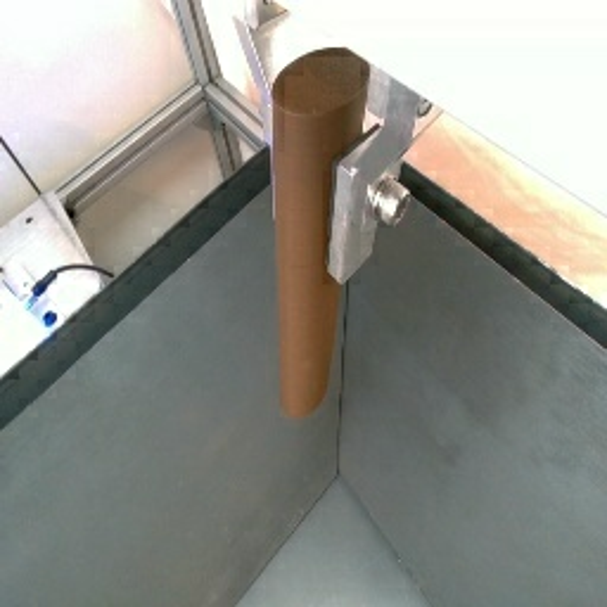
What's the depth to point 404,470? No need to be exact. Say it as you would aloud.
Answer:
Three hundred eighteen millimetres
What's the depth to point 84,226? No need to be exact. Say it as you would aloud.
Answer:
Six hundred fifty-three millimetres
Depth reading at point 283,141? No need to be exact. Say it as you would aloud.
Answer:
One hundred nineteen millimetres
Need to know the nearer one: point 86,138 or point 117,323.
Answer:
Point 117,323
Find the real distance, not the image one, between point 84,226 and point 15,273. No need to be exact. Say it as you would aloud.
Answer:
One hundred fifty-three millimetres
